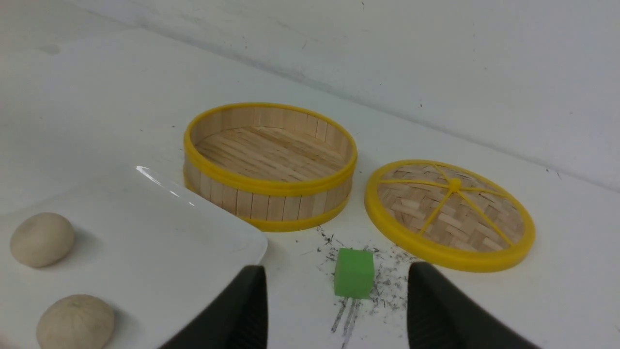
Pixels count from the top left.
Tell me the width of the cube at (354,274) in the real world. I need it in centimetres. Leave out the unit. 4
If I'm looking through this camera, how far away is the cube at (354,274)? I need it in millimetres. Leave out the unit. 430
